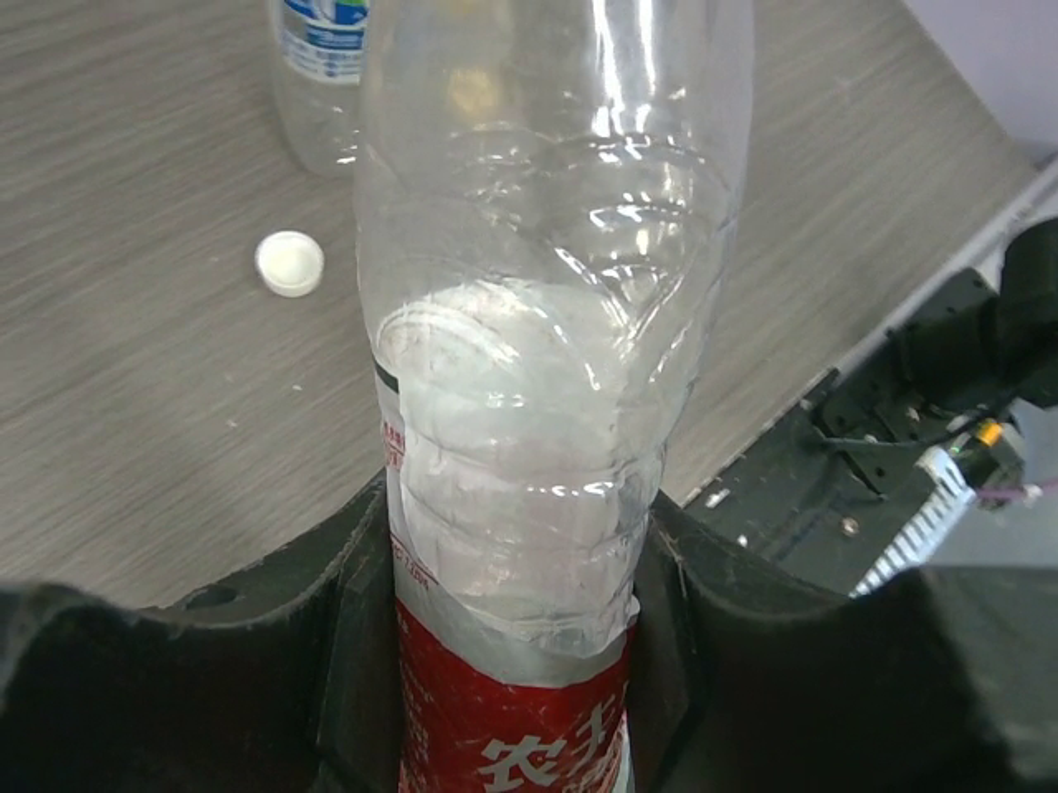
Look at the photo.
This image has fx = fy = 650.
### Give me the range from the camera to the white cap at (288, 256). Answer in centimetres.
32.4 cm

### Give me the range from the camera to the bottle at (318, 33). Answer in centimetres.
25.4 cm

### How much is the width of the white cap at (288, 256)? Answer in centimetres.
3.1 cm

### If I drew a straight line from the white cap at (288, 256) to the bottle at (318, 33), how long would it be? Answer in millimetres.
108 mm

